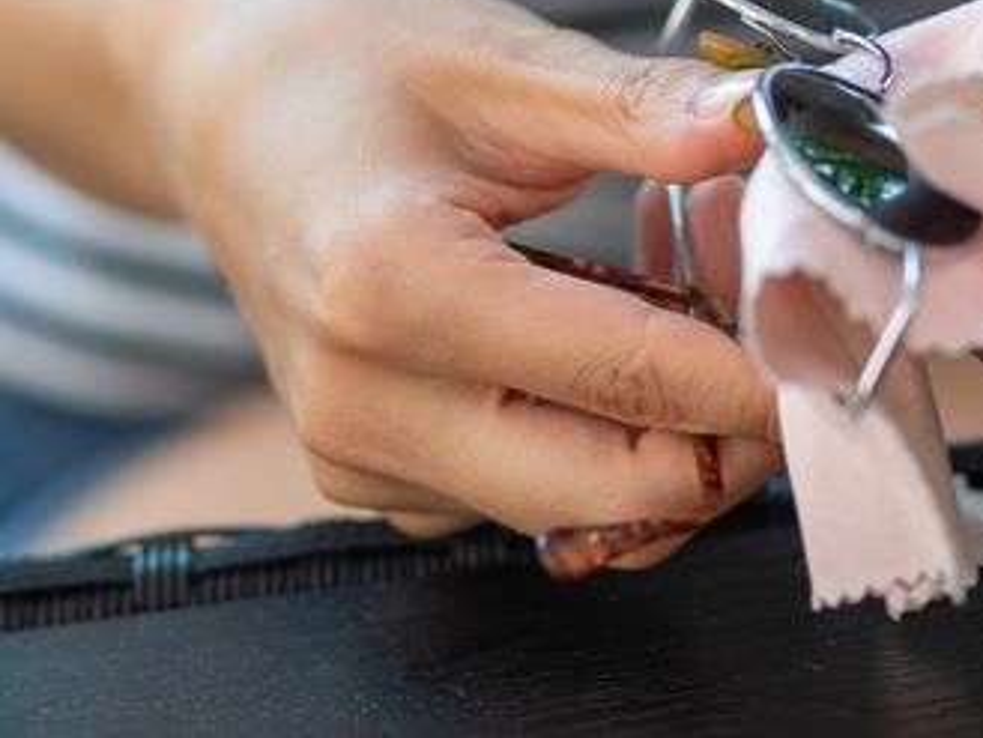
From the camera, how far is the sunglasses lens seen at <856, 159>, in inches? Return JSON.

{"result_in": 21.4}

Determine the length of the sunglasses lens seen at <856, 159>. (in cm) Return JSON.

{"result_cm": 4.5}

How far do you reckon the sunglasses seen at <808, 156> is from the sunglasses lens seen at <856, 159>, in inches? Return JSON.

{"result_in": 0.4}

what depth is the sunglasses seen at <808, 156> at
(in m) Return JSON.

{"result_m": 0.537}

